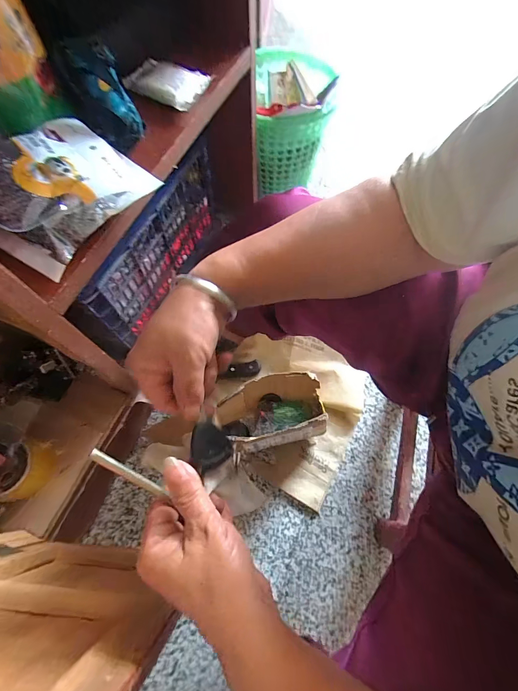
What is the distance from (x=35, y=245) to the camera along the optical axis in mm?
345

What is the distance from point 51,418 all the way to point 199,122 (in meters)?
0.54

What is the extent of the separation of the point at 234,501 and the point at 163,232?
1.779 ft

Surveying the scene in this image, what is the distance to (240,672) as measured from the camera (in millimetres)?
176

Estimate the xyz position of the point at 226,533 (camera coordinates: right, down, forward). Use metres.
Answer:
(-0.021, 0.123, 0.213)

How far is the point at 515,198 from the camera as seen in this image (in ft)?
0.56

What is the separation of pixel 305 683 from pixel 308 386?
46.7cm

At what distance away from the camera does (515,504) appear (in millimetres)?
187

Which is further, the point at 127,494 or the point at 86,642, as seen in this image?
the point at 127,494

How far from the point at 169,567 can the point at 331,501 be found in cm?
49.9

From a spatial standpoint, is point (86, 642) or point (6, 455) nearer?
point (86, 642)

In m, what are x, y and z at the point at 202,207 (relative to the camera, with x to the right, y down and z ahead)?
(-0.140, -0.343, 0.791)

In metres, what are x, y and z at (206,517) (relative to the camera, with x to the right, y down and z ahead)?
(-0.035, 0.113, 0.213)

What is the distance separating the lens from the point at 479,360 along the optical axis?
205mm

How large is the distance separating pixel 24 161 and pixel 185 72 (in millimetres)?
300

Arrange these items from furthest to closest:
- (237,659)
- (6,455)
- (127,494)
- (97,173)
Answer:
(127,494), (6,455), (97,173), (237,659)

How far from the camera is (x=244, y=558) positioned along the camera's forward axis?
21.0 centimetres

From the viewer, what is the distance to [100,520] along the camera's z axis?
61.2 centimetres

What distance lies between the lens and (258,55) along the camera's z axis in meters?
0.80

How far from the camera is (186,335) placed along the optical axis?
0.24 m

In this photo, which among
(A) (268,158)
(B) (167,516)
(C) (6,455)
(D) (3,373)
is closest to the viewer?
(B) (167,516)

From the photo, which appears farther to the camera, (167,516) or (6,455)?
(6,455)

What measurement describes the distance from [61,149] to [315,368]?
1.844 ft
